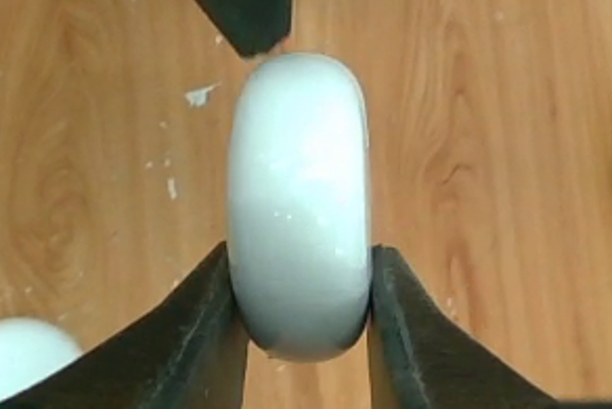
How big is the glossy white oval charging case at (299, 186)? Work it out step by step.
Physical size ≈ 4.5 cm
Edge pixels: (299, 53), (299, 359)
Size in pixels = 359 - 53 = 306 px
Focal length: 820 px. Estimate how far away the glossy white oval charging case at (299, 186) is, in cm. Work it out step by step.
Depth = focal length * physical size / size in pixels = 820 * 4.5 / 306 = 12.1 cm
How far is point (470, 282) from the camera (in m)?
0.409
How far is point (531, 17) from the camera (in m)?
0.471
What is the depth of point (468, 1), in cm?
44.5
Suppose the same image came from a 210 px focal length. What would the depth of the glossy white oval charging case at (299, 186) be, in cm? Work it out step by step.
Depth = focal length * physical size / size in pixels = 210 * 4.5 / 306 = 3.1 cm
